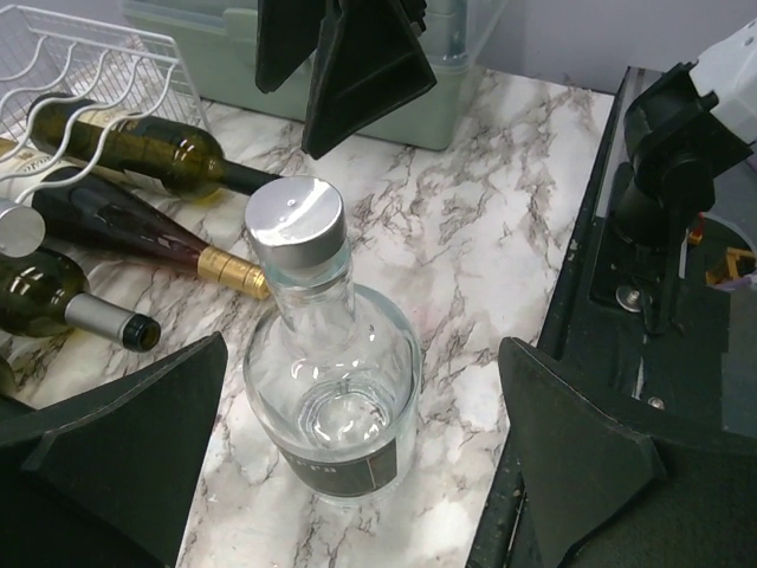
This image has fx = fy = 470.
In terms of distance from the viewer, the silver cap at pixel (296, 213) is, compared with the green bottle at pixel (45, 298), closer.
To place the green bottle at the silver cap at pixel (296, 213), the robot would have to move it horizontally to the right in the image.
